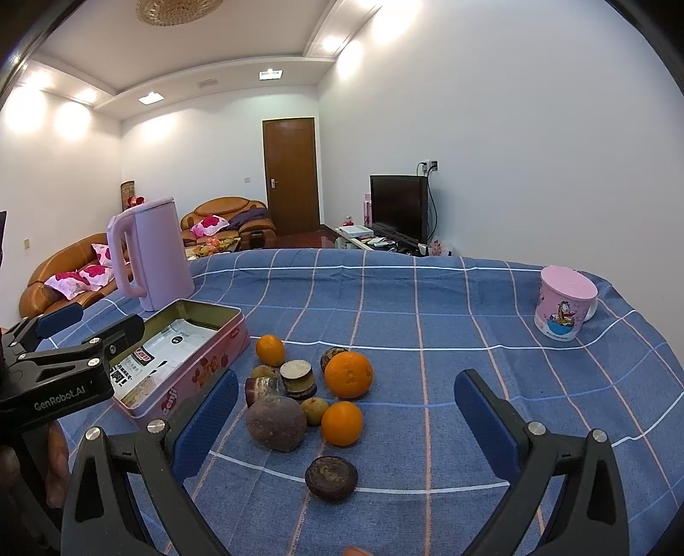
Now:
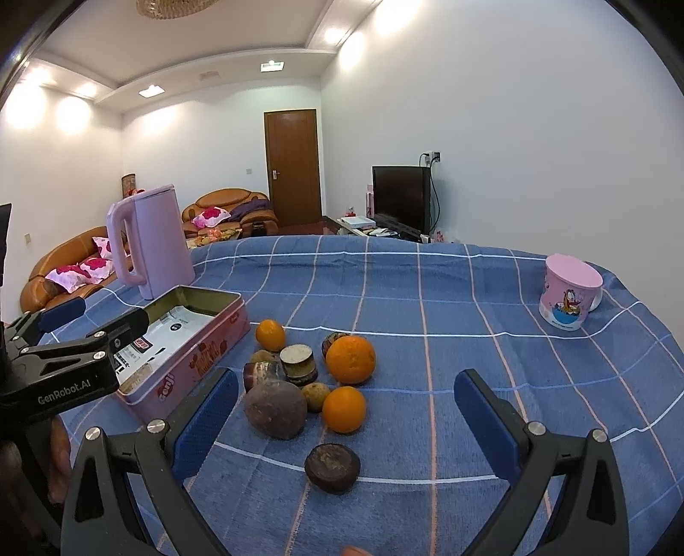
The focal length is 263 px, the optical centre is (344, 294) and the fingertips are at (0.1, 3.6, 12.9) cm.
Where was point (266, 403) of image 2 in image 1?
[267, 418]
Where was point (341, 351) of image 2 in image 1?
[339, 367]
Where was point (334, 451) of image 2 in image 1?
[333, 463]
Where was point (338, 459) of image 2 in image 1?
[337, 471]
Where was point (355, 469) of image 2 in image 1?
[353, 480]
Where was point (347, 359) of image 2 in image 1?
[345, 374]
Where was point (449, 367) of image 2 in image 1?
[444, 381]
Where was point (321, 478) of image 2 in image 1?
[320, 489]
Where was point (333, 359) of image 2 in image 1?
[331, 374]
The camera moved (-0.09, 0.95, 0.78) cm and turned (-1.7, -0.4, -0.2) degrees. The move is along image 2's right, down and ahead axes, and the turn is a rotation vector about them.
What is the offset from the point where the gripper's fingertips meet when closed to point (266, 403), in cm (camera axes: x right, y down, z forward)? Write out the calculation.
Same point in image 1: (267, 418)
Lens distortion: too large to triangulate
Depth ≈ 17.4 cm
Right of the camera ≈ -5.7 cm
Down from the camera ≈ 8.0 cm
From the fingertips = (right, down, depth) - fingertips = (-5.7, 8.0, 17.4) - (0.1, 3.6, 12.9) = (-5.8, 4.4, 4.5) cm
Is that point where the fingertips would close? no
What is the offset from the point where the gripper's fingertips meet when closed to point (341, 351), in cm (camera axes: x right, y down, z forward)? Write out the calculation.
Same point in image 1: (339, 367)
Lens distortion: small
Without the rotation = (339, 367) rotated by (1.7, 0.4, 0.2) degrees = (341, 359)
Parallax in y = 359 - 351 = 8 px, too small to triangulate
Depth ≈ 23.4 cm
Right of the camera = (x - centre x) * depth / focal length = (341 - 344) * 23.4 / 263 = -0.3 cm
Down from the camera = (y - centre y) * depth / focal length = (351 - 294) * 23.4 / 263 = 5.1 cm
From the fingertips = (right, down, depth) - fingertips = (-0.3, 5.1, 23.4) - (0.1, 3.6, 12.9) = (-0.4, 1.5, 10.5) cm
Is that point where the fingertips would close? no
